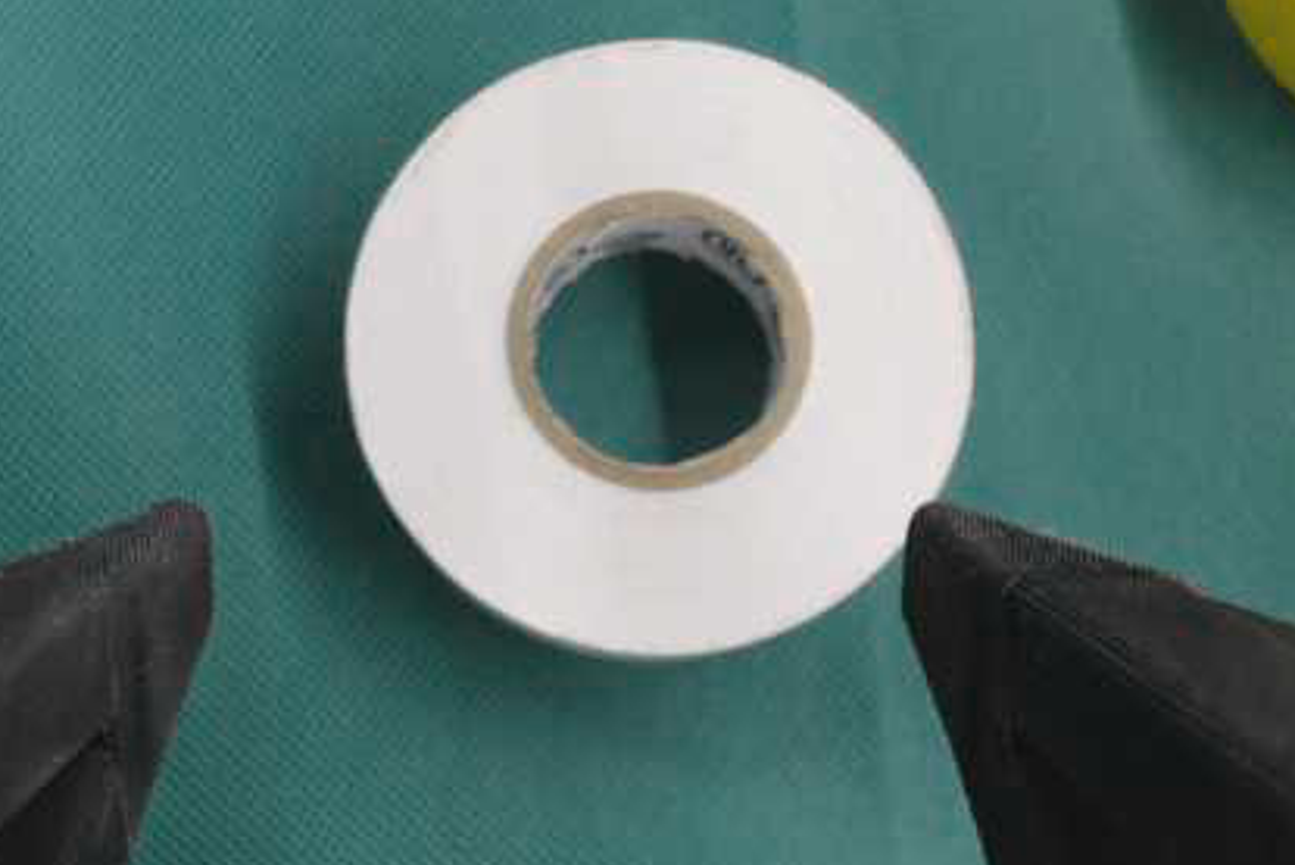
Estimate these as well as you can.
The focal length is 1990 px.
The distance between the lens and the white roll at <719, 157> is 242 mm.
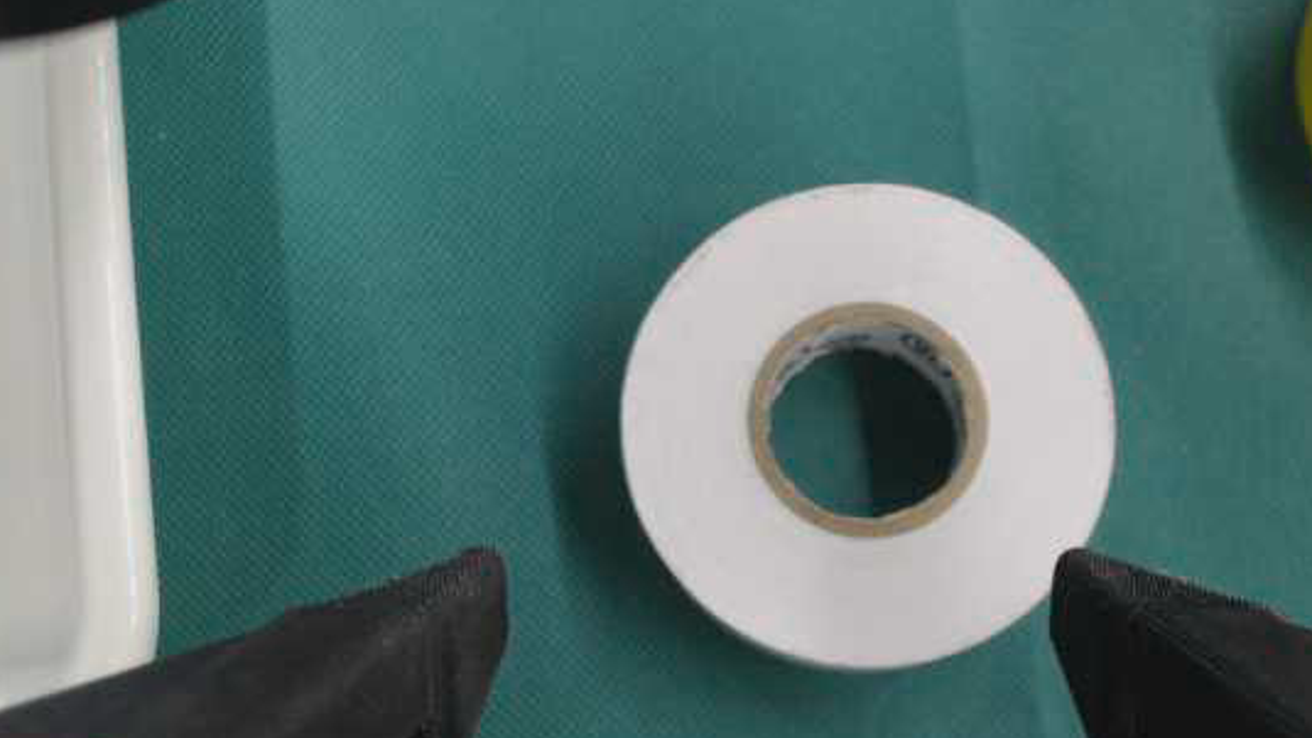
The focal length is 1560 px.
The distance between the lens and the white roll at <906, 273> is 241 mm.
